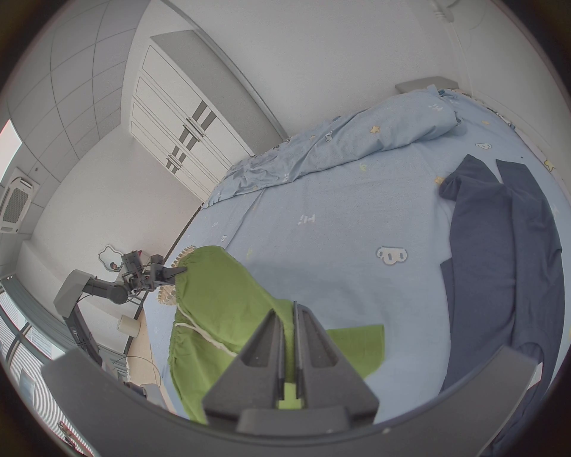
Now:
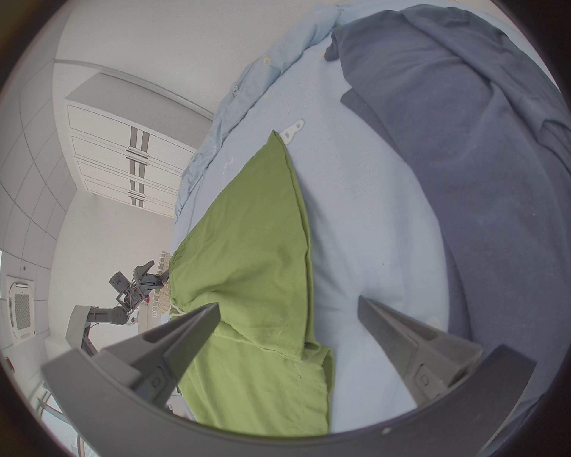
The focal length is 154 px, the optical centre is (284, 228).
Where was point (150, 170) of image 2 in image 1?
[200, 147]
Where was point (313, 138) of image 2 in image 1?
[411, 282]
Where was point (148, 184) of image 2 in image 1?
[191, 158]
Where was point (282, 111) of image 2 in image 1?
[386, 217]
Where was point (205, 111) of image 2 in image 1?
[274, 119]
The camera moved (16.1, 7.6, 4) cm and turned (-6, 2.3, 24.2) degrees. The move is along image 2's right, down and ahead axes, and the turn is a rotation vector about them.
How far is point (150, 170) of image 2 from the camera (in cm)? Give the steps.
Same point in image 1: (200, 147)
Lens distortion: too large to triangulate
Depth by eye: about 120.7 cm
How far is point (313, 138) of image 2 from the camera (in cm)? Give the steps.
Same point in image 1: (411, 282)
Lens distortion: too large to triangulate
Depth by eye: about 15.1 cm
